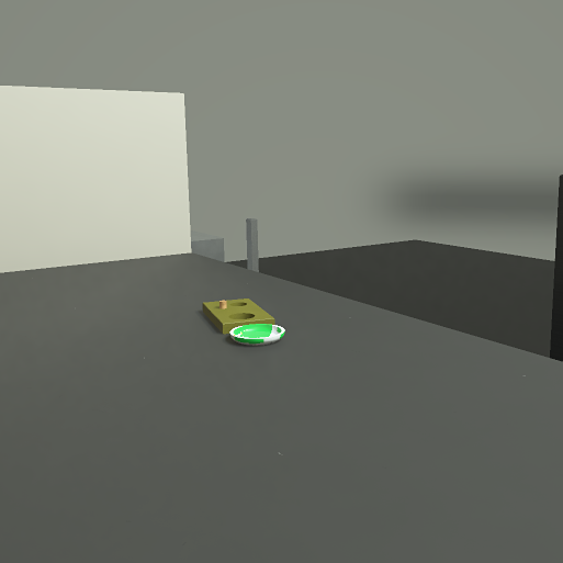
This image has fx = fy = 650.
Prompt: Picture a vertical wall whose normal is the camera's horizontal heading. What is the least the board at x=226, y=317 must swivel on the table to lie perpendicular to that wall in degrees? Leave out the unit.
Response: 18

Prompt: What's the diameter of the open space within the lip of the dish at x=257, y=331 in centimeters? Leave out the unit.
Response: 4.8

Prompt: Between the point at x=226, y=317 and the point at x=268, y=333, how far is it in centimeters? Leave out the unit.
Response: 5.5

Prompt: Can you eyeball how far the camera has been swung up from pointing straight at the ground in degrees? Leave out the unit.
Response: 79

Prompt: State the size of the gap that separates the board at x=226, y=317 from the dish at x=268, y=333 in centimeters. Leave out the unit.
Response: 0.5

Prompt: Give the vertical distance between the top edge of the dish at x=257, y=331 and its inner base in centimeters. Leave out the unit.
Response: 0.6

